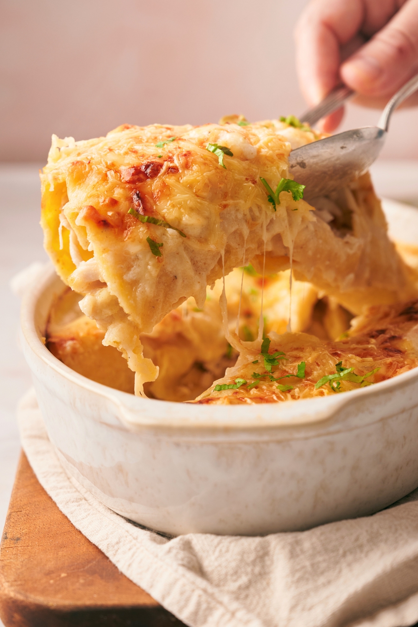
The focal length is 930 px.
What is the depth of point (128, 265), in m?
0.355
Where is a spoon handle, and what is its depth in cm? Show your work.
Position in the image: (327, 105)
Edges: (301, 121), (350, 88)
Size in the image = sqrt((350 - 301)**2 + (121 - 88)**2) = 59 px
Actual size ~ 3.4 cm
Depth = focal length * actual size / size in the image = 930 * 3.4 / 59 = 53.6 cm
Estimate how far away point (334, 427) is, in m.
0.342
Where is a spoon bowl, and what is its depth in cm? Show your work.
Position in the image: (335, 160)
Edges: (295, 180), (385, 135)
Size in the image = sqrt((385 - 295)**2 + (180 - 135)**2) = 101 px
Actual size ~ 4.5 cm
Depth = focal length * actual size / size in the image = 930 * 4.5 / 101 = 41.4 cm
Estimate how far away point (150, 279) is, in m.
0.356
